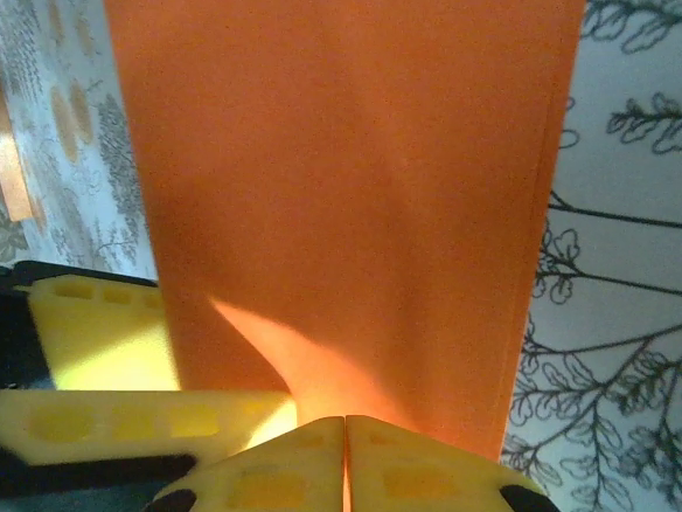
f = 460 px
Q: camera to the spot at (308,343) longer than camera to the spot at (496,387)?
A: yep
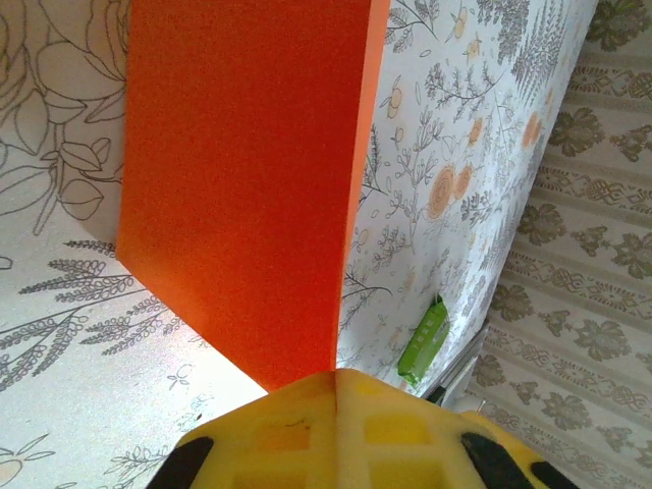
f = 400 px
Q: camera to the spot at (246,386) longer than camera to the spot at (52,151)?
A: yep
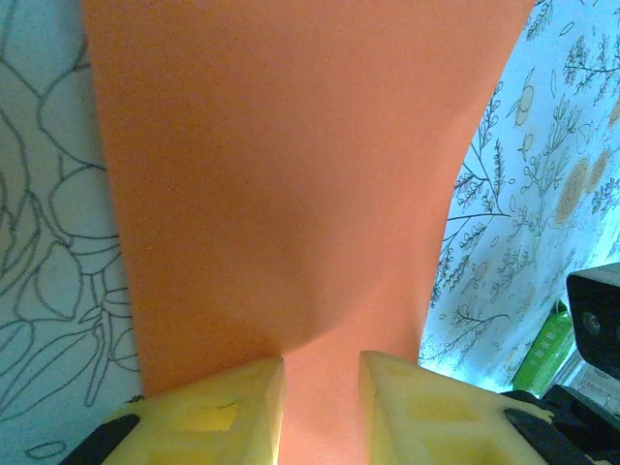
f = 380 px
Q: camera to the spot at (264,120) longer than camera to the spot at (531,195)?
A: nope
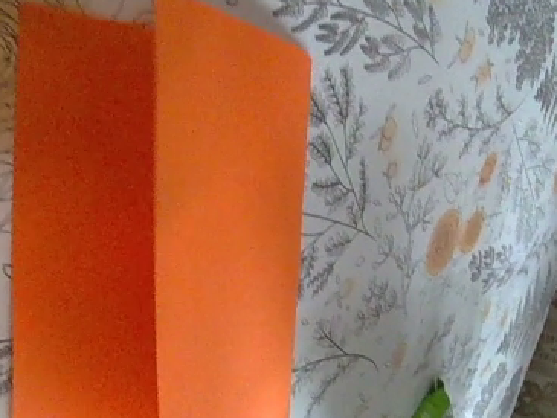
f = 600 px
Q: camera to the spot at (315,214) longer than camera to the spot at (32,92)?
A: yep
